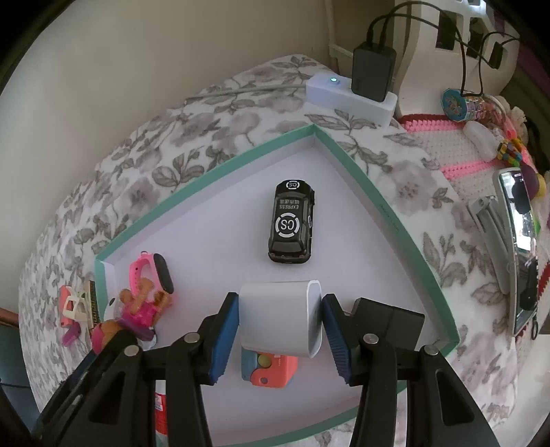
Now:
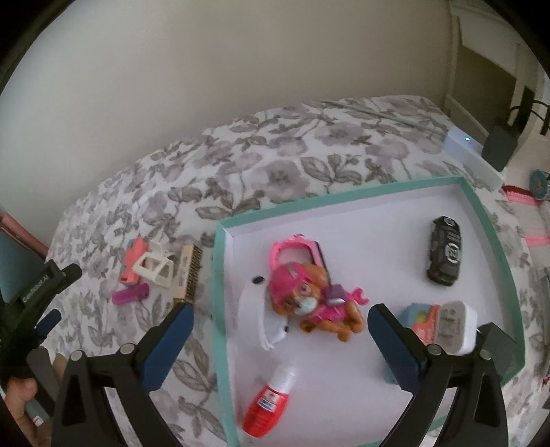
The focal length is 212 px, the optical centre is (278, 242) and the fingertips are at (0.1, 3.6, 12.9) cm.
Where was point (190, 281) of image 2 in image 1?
[95, 312]
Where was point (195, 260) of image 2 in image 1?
[94, 293]
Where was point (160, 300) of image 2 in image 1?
[87, 333]
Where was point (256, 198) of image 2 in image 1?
[124, 223]
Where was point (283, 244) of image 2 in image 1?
[136, 263]
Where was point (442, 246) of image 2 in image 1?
[274, 219]
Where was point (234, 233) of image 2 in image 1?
[113, 262]
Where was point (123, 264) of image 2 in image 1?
[59, 311]
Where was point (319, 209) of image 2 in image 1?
[158, 220]
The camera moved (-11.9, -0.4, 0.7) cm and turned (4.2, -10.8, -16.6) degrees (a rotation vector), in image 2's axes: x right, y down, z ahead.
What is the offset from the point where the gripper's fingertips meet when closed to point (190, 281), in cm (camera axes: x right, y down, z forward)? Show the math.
Same point in image 1: (95, 312)
Lens distortion: too large to triangulate
Estimated depth ≈ 21.6 cm
Right of the camera ≈ -9.7 cm
Down from the camera ≈ 4.3 cm
Offset = (right, down, depth) − fingertips = (-9.7, 4.3, 21.6) − (0.1, 3.6, 12.9) = (-9.8, 0.7, 8.7) cm
Is that point where the fingertips would close? no
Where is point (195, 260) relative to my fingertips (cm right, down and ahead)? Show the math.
Same point in image 1: (94, 293)
Lens distortion: too large to triangulate
Estimated depth ≈ 22.9 cm
Right of the camera ≈ -9.6 cm
Down from the camera ≈ 2.1 cm
Offset = (right, down, depth) − fingertips = (-9.6, 2.1, 22.9) − (0.1, 3.6, 12.9) = (-9.7, -1.5, 10.0) cm
Is that point where the fingertips would close? no
